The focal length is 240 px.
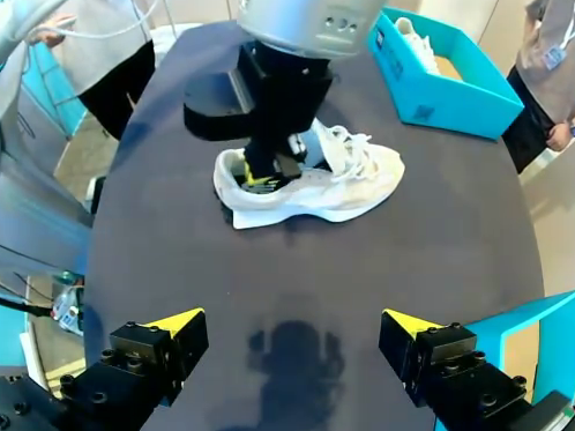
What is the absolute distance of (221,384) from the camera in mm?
286

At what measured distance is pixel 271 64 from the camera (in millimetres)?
147

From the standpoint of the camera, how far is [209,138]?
0.587 feet

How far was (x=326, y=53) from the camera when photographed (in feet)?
0.429

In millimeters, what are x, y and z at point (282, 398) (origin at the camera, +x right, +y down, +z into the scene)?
(-9, 260, 277)

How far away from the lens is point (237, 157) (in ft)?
1.025

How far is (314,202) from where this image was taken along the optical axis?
1.070ft

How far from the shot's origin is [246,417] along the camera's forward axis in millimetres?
264

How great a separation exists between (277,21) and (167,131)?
1.437ft

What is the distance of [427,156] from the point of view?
41.5cm

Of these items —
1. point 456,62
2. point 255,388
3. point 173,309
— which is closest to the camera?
point 255,388

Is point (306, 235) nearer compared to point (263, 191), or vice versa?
point (263, 191)

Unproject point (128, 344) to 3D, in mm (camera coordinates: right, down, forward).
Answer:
(-57, 45, 64)

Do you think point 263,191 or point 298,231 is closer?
point 263,191

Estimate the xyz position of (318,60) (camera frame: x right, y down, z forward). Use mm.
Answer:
(21, -112, 150)

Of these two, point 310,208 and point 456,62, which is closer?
point 310,208

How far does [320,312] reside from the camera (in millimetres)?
323

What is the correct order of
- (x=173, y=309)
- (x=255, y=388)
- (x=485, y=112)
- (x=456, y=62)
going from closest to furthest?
(x=255, y=388) → (x=173, y=309) → (x=485, y=112) → (x=456, y=62)

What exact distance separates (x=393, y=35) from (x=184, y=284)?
0.655m

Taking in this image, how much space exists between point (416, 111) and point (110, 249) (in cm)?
65.2

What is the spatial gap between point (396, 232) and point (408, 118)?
254 mm

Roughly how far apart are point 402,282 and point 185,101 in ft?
1.182

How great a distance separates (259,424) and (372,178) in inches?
15.82
